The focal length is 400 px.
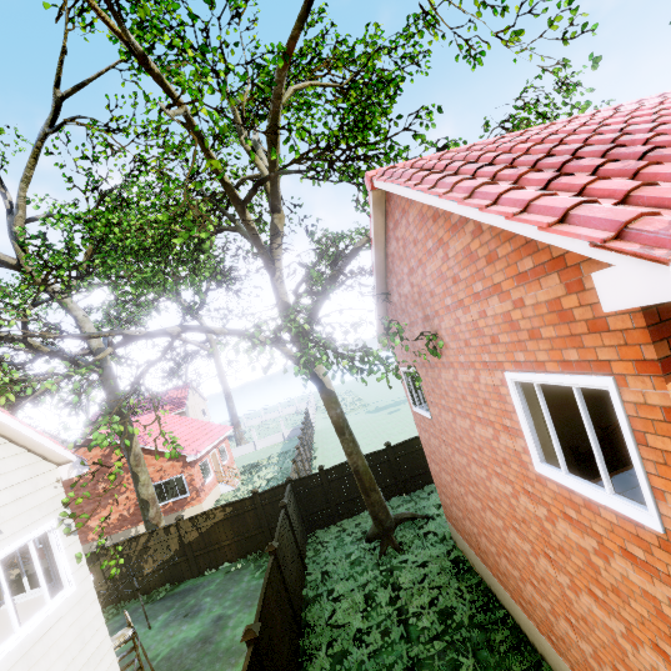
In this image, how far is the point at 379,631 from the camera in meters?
9.67

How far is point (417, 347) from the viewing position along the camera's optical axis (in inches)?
371

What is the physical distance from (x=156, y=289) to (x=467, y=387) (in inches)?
499

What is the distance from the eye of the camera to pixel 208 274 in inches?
567

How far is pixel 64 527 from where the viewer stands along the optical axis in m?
8.12

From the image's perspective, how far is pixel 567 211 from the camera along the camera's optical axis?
10.0ft

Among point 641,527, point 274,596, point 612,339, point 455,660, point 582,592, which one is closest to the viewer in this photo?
point 612,339

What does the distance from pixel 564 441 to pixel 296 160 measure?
33.4 feet

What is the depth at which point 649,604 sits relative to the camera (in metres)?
3.70

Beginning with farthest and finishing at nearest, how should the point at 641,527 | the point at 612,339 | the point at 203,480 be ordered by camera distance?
the point at 203,480, the point at 641,527, the point at 612,339

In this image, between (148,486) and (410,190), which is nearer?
(410,190)

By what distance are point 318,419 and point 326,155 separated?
43346mm

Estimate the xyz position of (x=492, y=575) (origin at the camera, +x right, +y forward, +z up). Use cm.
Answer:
(371, 903, -562)

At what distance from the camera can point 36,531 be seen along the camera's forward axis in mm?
7446

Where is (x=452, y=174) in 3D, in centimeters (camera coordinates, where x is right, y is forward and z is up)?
(156, 521, 212)

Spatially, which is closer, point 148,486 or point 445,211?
point 445,211

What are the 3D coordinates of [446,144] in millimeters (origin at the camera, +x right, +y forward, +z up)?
(2984, 10532, 5057)

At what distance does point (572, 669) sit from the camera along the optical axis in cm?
604

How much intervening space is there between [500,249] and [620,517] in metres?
3.03

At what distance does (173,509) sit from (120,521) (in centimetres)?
307

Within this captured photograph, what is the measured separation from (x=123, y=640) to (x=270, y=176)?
12.5m

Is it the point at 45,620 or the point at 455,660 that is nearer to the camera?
the point at 45,620

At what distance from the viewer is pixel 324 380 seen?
44.6 feet
